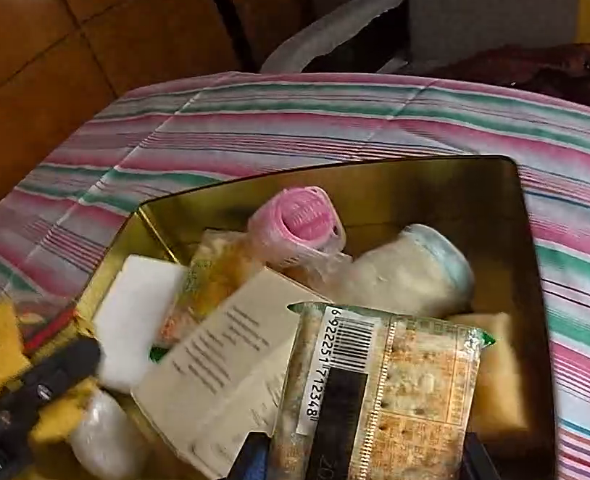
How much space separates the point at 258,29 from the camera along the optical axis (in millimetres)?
1206

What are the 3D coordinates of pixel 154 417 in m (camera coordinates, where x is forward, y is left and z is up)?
(0.182, 0.065, -0.076)

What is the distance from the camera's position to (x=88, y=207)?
0.499m

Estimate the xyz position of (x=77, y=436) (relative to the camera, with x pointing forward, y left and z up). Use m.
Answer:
(0.212, 0.127, -0.103)

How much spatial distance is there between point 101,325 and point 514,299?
259 millimetres

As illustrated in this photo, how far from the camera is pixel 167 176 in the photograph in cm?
46.2

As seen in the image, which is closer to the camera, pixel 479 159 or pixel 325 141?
pixel 479 159

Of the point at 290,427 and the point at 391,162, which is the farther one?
the point at 391,162

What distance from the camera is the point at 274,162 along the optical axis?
0.409 metres

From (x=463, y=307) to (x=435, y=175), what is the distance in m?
0.089

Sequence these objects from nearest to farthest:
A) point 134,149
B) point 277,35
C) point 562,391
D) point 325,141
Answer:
point 562,391 → point 325,141 → point 134,149 → point 277,35

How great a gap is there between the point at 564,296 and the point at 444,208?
0.093 m

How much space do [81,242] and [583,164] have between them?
1.570 feet

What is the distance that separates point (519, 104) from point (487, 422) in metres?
0.330

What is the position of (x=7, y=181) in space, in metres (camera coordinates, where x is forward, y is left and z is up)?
(0.782, 0.597, 0.148)

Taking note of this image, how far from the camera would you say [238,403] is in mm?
178

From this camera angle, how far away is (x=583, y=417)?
0.546ft

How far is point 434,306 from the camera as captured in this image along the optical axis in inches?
8.05

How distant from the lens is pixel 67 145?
737mm

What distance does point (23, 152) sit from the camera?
31.46 inches

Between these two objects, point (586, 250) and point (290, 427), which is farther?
point (586, 250)

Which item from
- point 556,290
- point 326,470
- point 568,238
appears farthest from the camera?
point 568,238

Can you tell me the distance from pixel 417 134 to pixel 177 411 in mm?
297
